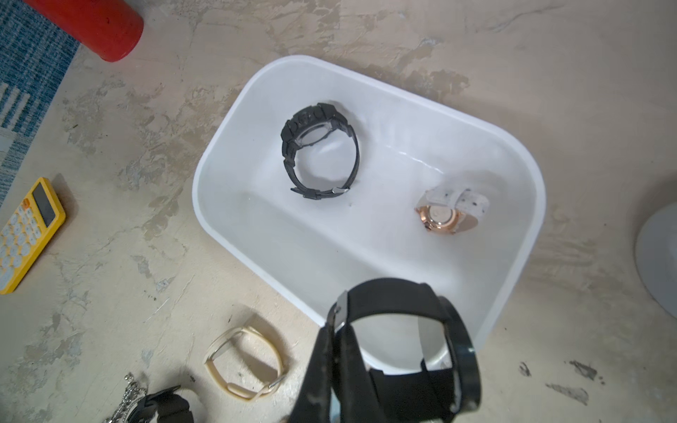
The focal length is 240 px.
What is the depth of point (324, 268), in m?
0.231
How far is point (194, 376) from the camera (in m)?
0.243
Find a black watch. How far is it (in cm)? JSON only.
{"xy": [318, 116], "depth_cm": 21.8}
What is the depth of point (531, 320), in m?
0.186
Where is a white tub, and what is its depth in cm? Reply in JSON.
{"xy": [313, 247], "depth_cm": 23.9}
